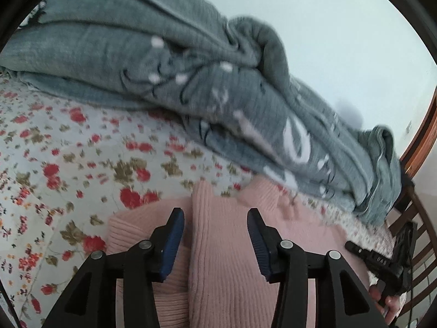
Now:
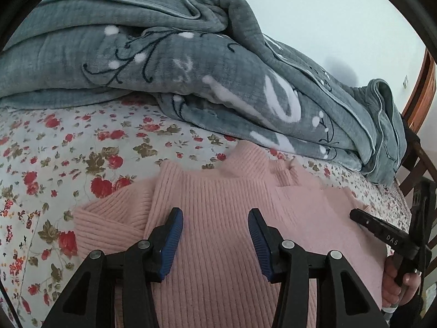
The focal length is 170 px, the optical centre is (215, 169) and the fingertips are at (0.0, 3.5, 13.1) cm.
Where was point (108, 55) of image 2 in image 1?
[150, 66]
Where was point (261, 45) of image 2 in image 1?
[287, 88]
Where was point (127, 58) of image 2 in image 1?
[168, 75]
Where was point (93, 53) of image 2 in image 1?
[136, 60]
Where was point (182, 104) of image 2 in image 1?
[208, 130]
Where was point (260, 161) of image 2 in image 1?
[272, 196]
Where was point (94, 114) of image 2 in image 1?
[122, 120]
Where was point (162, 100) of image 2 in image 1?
[189, 122]
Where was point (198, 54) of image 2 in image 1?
[234, 88]
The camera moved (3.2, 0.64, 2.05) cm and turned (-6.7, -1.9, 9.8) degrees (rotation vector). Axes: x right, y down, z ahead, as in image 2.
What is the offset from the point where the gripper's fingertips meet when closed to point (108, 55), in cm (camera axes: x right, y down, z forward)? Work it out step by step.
In image 1: (150, 66)
Lens distortion: too large to triangulate
Depth: about 13.9 cm
Right of the camera: about -13.0 cm
Down from the camera: about -13.8 cm
Offset = (right, down, depth) - fingertips = (-13.0, -13.8, 13.9) - (0.0, 3.5, 13.1) = (-13.0, -17.3, 0.8) cm
Would the fingertips close on that exact spot? no
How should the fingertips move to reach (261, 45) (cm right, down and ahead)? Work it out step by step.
In image 1: (287, 88)
Lens distortion: large, but it mostly cancels out here
Corrected for the turn = (287, 88) rotated by (6.7, 1.9, -9.8) degrees = (281, 48)
Disparity in x = 281 - 261 = 20 px
Pixels from centre = 281 - 215 = 66 px
Depth = (focal length * move right - pixels from centre * move ahead) / disparity = (170 * 3.2 - 66 * 2.05) / 20 = (544 - 135.3) / 20 = 408.7 / 20 = 20.4 cm
Right of the camera: about 7.2 cm
Down from the camera: about -19.2 cm
Offset = (right, down, depth) - fingertips = (7.2, -19.2, 20.4) - (0.0, 3.5, 13.1) = (7.2, -22.7, 7.3) cm
Would the fingertips close on that exact spot? no
